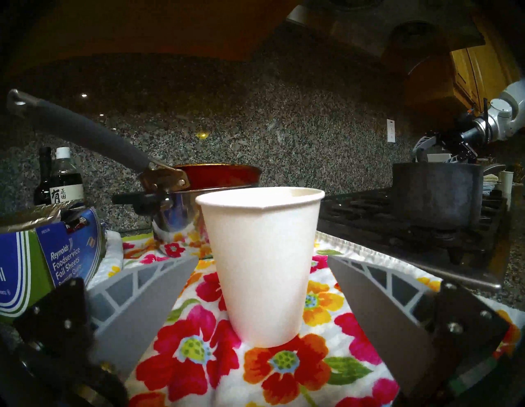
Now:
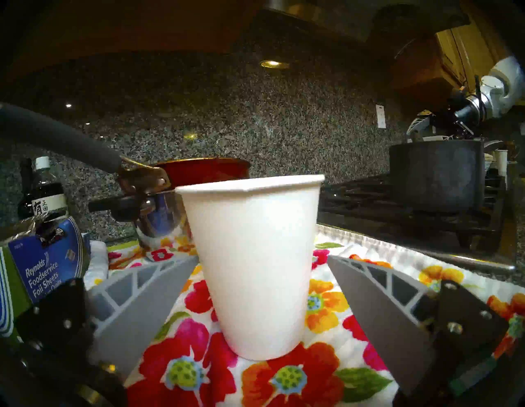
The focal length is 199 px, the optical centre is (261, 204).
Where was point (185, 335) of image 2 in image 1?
[196, 319]
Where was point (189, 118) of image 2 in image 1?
[206, 121]
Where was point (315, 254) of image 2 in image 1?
[315, 259]
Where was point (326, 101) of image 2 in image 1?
[338, 113]
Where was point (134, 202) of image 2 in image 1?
[155, 199]
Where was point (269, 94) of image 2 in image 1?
[283, 104]
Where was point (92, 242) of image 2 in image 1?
[107, 232]
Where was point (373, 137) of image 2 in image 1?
[381, 151]
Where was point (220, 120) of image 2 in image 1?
[235, 125]
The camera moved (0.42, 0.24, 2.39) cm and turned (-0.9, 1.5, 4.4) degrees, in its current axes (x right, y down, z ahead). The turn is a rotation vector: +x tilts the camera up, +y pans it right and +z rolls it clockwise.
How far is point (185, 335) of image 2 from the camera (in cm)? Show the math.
Same point in image 1: (196, 319)
Lens distortion: too large to triangulate
Estimated depth ≈ 13.3 cm
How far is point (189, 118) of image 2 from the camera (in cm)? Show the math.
Same point in image 1: (206, 121)
Lens distortion: small
With the camera's turn undone = (206, 121) rotated by (0.9, -1.5, -4.4) degrees = (194, 121)
Shift in x = 194 − 189 = 5 px, too small to triangulate
Estimated depth ≈ 49.4 cm
